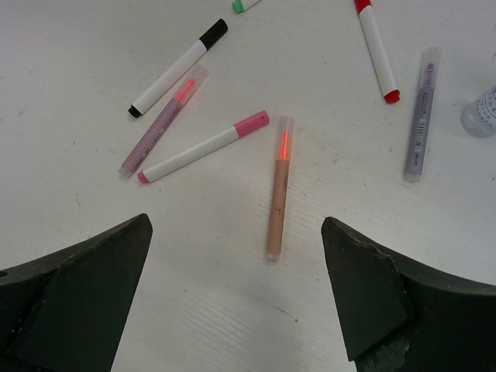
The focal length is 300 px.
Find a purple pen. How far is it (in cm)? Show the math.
Location: (198, 74)
Opposite edges: (122, 175), (203, 67)
Apparent size = √((203 − 122)² + (175 − 67)²) = 135 px
True size ≈ 12.1 cm
Distance = focal length × true size / apparent size = 300 × 12.1 / 135 = 26.9 cm
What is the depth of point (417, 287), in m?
0.069
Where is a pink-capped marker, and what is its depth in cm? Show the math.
Location: (257, 120)
Opposite edges: (139, 180), (268, 115)
Apparent size = √((268 − 139)² + (180 − 115)²) = 144 px
True size ≈ 12.3 cm
Distance = focal length × true size / apparent size = 300 × 12.3 / 144 = 25.6 cm
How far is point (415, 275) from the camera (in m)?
0.079
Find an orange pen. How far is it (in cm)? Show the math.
Location: (287, 123)
Opposite edges: (272, 260), (287, 116)
Apparent size = √((287 − 272)² + (260 − 116)²) = 145 px
True size ≈ 12.2 cm
Distance = focal length × true size / apparent size = 300 × 12.2 / 145 = 25.2 cm
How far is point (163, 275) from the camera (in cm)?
24.7
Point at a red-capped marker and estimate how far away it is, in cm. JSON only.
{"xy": [388, 85], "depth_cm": 25.5}
